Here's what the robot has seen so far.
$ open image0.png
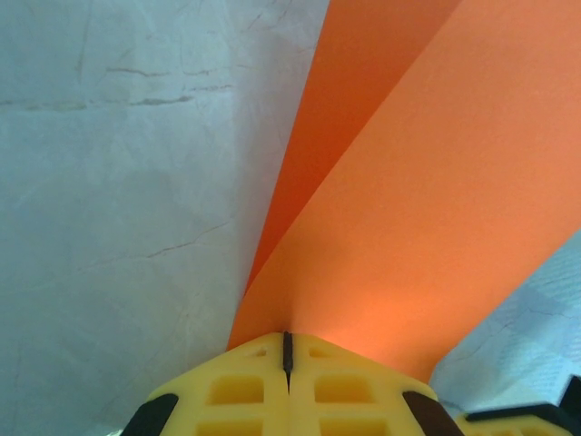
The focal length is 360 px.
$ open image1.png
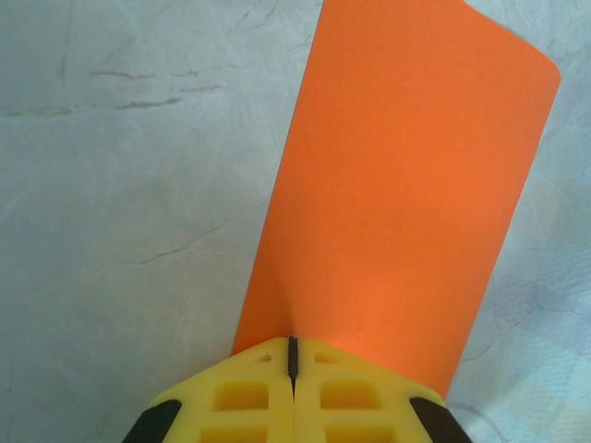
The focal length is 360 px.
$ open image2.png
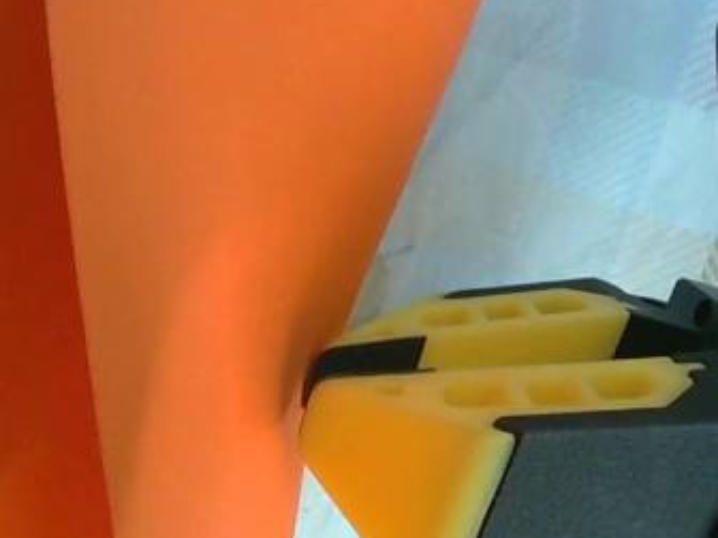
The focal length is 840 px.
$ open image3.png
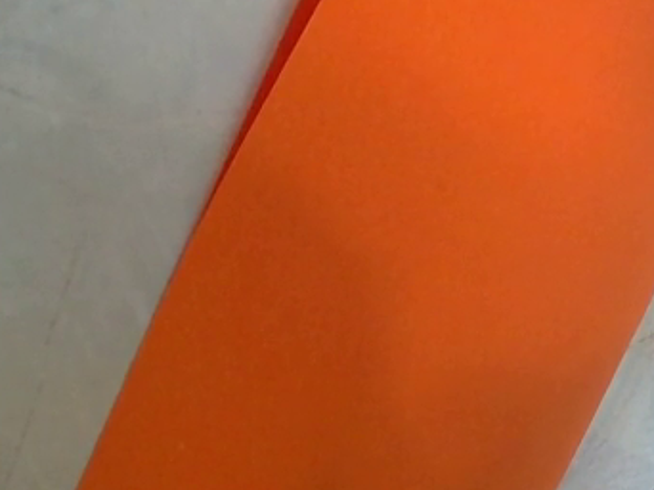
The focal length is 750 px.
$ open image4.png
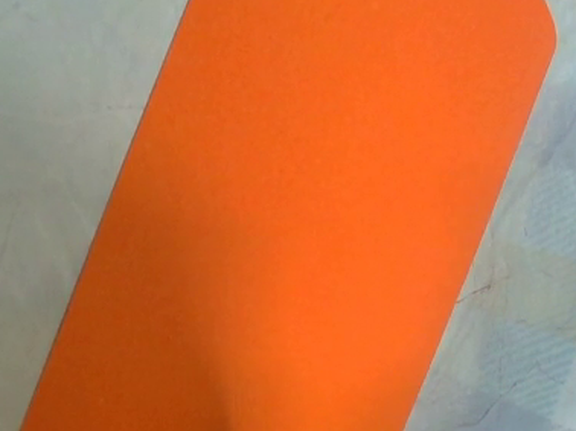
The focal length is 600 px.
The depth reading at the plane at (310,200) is 91mm.
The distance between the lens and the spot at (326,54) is 87mm.
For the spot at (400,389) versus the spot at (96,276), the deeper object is the spot at (400,389).
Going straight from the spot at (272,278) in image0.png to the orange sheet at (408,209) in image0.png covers 43mm.
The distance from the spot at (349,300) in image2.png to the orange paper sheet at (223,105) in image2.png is 60mm.
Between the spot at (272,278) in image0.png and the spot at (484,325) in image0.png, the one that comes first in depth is the spot at (272,278) in image0.png.
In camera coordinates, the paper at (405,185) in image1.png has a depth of 99mm.
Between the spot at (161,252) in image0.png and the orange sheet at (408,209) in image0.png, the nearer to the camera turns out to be the spot at (161,252) in image0.png.
